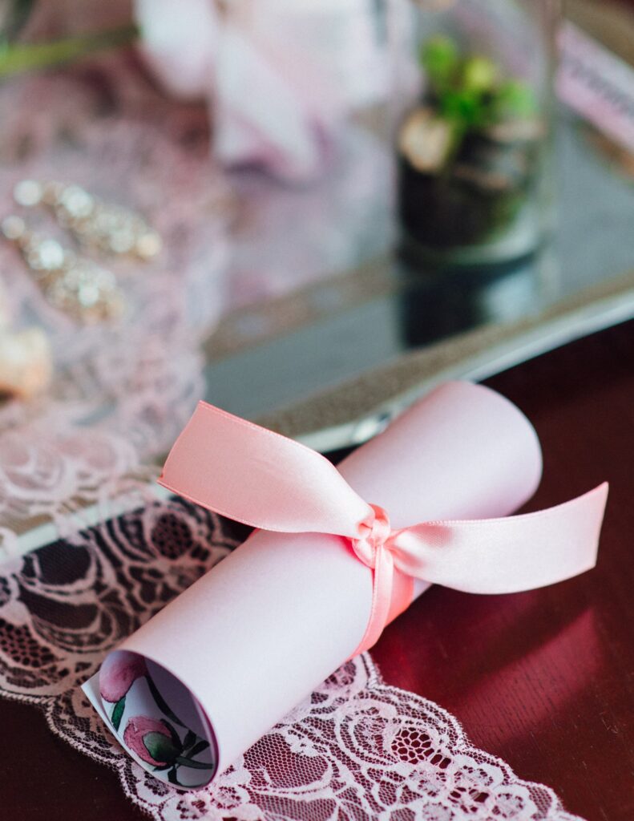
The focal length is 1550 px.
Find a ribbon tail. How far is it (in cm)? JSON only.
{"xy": [506, 547], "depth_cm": 44.2}
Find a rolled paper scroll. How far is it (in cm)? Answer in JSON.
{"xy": [330, 568], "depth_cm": 43.0}
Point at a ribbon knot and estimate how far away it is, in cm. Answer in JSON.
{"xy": [340, 511], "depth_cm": 42.8}
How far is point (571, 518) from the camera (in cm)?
45.0
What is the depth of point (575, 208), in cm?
64.5
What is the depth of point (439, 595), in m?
0.474
